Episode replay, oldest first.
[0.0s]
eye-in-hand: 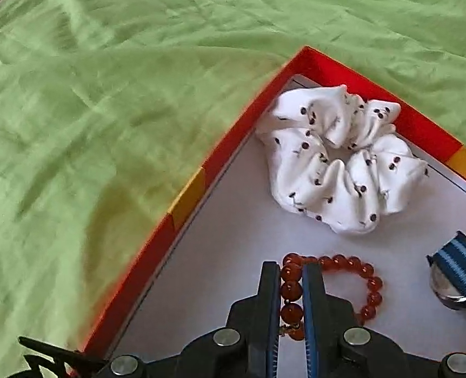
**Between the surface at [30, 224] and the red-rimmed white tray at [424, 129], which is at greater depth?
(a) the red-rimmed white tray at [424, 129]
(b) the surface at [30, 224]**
a

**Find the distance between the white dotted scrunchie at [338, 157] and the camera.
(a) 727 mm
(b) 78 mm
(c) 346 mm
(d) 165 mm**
d

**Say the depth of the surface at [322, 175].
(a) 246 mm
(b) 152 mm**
b

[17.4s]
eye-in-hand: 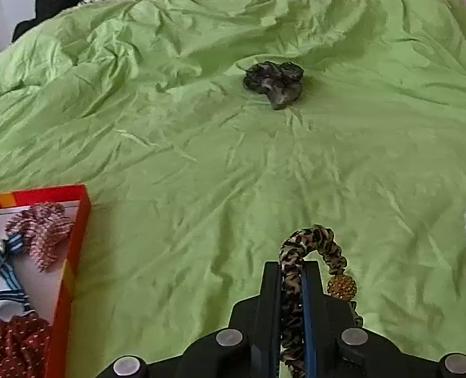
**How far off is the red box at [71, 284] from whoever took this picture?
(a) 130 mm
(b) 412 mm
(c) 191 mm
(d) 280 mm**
d

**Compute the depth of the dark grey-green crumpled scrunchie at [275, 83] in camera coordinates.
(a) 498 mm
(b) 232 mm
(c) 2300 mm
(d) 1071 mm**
a

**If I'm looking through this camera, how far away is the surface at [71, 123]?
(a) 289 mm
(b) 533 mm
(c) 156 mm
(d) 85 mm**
b

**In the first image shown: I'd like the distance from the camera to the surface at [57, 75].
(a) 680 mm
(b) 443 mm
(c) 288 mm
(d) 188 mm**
d

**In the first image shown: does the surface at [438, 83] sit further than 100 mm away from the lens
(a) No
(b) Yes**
b

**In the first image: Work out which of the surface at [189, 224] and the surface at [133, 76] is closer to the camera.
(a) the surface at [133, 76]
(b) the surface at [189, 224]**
b

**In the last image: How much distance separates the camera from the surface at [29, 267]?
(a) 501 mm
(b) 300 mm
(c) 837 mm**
b

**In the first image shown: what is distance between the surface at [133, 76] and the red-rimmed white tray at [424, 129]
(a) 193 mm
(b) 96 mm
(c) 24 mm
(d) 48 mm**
a

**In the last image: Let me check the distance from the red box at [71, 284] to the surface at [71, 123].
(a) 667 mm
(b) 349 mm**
b

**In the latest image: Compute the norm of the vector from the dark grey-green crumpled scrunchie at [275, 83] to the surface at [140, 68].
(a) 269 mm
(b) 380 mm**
a

